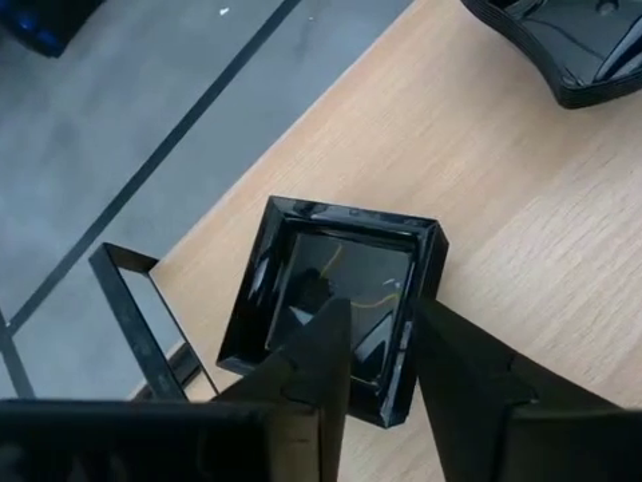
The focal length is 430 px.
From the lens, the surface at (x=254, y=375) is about 6.7 cm away.
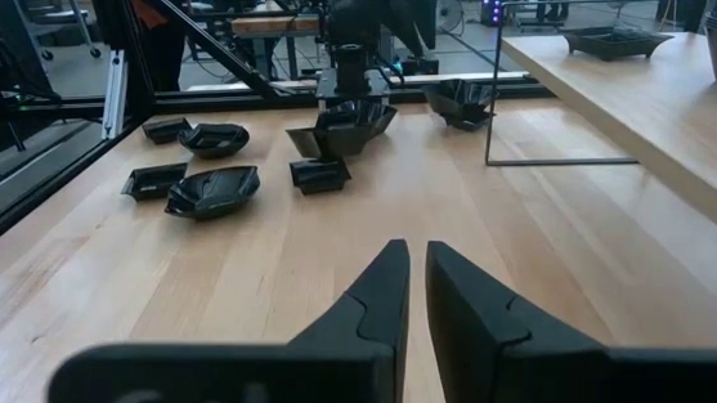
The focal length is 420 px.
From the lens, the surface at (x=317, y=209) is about 43.6 cm away.
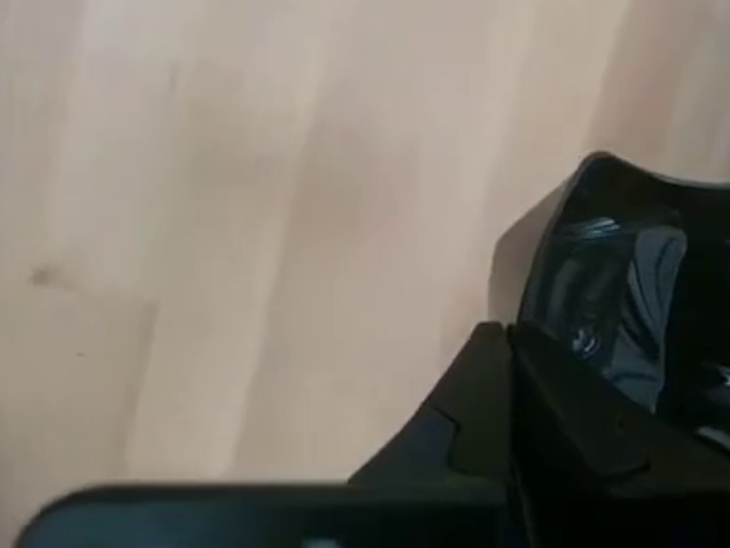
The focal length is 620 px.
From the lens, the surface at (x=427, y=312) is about 33.4 cm away.
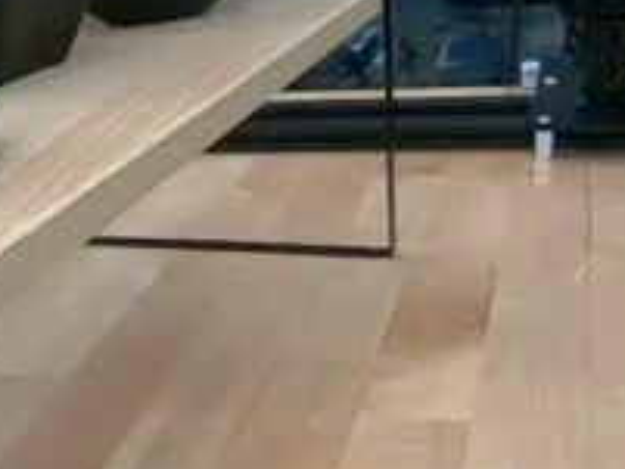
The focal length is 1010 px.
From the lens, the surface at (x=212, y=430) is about 41.4 cm away.
